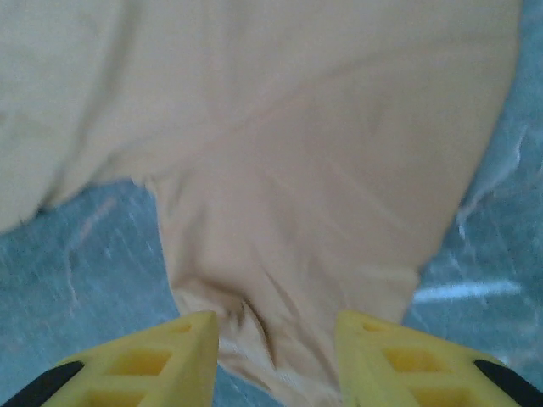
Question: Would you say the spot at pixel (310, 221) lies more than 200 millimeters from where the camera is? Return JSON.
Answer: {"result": false}

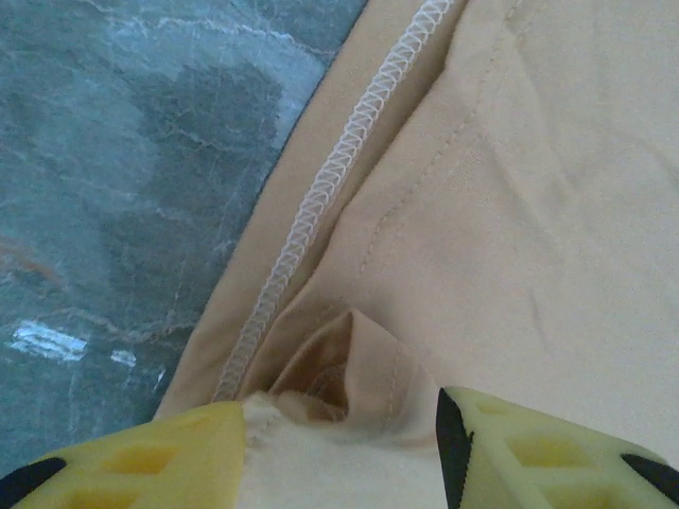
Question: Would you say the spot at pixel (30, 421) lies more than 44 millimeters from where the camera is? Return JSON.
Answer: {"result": true}

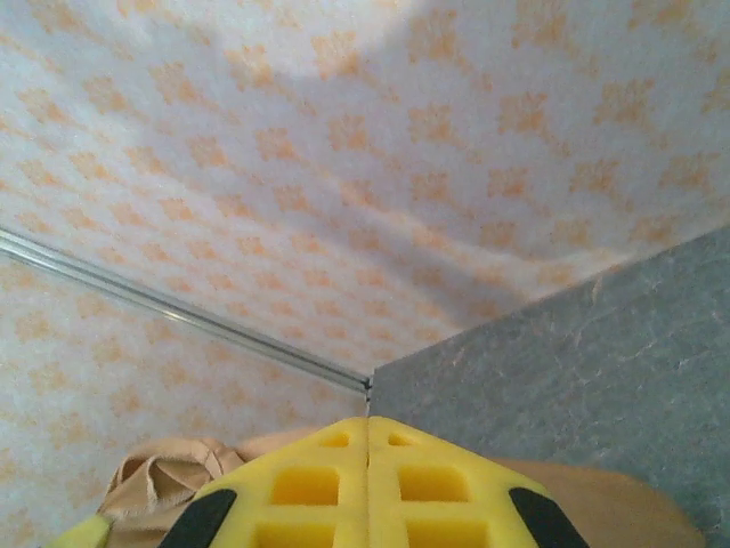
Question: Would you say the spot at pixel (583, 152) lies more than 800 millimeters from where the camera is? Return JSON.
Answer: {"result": false}

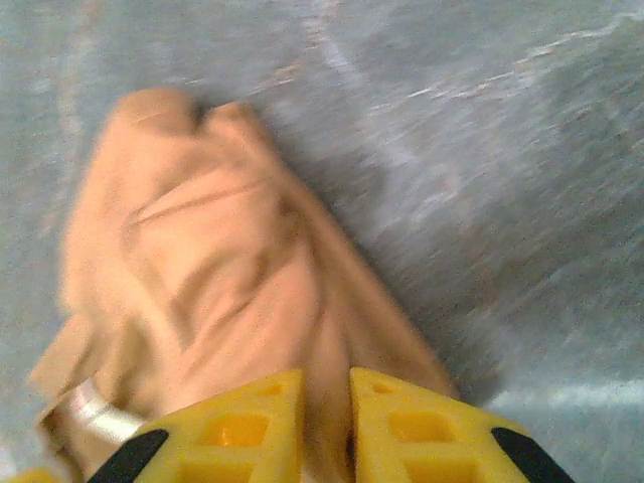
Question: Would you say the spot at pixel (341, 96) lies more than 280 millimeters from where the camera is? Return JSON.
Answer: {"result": false}

